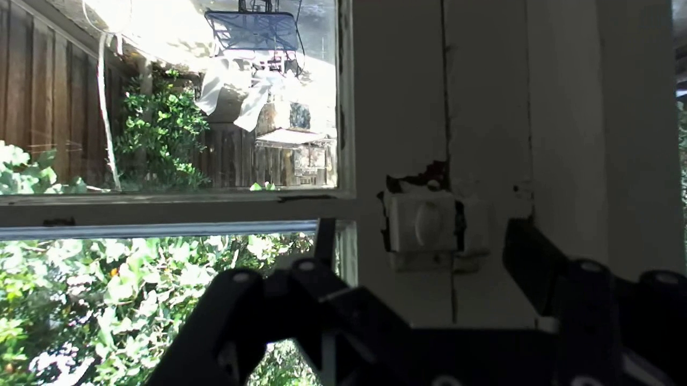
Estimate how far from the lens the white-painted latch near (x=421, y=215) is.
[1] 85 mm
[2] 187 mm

2

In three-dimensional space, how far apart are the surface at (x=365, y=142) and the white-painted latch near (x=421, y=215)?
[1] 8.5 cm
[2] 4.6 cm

2

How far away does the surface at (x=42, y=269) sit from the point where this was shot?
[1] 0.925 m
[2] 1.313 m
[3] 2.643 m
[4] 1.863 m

3

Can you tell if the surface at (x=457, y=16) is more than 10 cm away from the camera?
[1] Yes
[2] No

1

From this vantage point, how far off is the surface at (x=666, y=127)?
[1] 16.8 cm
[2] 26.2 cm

1

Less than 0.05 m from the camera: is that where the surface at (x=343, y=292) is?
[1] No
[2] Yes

1

